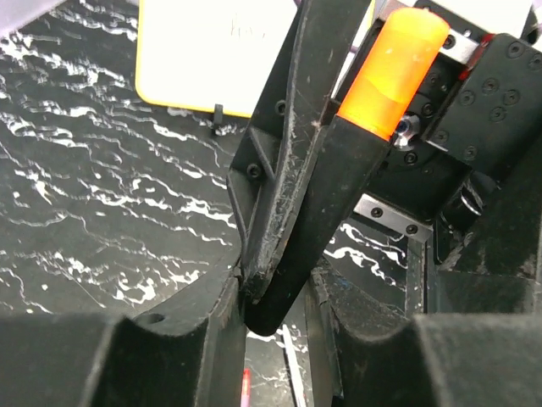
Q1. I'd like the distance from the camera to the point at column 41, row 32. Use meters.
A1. 0.607

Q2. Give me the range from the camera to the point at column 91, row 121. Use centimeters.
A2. 52.7

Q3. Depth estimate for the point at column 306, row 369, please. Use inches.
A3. 15.8

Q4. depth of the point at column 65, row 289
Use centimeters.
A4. 38.7

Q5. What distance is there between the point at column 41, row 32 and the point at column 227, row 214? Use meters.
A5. 0.446

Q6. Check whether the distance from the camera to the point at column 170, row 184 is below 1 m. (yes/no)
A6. Yes.

